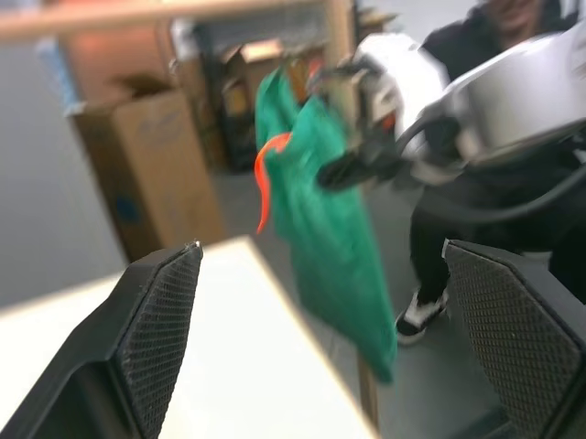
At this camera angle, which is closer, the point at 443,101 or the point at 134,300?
the point at 134,300

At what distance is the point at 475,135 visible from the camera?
8.73 inches

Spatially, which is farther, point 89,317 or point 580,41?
point 580,41

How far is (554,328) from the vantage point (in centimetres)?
6.3

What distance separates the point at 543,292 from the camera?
0.07 meters

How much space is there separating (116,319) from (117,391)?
0.040ft

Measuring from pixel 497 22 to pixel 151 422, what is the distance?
45.09 inches

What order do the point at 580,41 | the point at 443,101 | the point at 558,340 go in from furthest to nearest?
the point at 443,101, the point at 580,41, the point at 558,340

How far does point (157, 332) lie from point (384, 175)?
230mm

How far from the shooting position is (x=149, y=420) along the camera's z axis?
2.68 inches

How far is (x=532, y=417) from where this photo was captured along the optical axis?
6.8cm

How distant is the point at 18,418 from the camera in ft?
0.17

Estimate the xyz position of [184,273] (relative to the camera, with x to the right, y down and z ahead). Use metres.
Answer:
(-0.028, 0.013, 0.092)

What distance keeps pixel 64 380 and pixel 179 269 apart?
0.04 meters

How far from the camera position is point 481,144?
0.724 feet

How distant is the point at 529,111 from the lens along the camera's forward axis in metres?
0.20

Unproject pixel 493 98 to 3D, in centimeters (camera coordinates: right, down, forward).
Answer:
(11.8, -7.2, 20.8)

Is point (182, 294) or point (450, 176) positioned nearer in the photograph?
point (182, 294)

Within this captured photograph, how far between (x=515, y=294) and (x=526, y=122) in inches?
6.64

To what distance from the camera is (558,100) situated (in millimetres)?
191

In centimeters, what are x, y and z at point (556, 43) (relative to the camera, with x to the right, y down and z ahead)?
(14.1, -9.5, 19.0)

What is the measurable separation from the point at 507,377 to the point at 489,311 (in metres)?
0.01

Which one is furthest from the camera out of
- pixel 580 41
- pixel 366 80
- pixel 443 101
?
pixel 366 80
